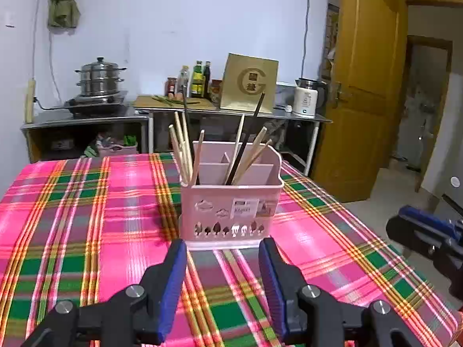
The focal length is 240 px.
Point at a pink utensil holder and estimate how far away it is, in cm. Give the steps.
Position in the image: (219, 216)
Edge pixels: (181, 194), (279, 198)
Span in the image = sqrt((279 - 181)^2 + (198 - 194)^2) = 98 px
Real span: about 13.8 cm
Depth = focal length * real span / span in the image = 240 * 13.8 / 98 = 33.8 cm
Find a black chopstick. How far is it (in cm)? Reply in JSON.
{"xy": [239, 155], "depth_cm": 31.8}
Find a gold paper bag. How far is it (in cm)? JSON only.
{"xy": [247, 77], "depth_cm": 119.2}
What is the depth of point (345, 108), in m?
1.483
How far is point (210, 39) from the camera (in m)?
1.446
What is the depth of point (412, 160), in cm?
310.9
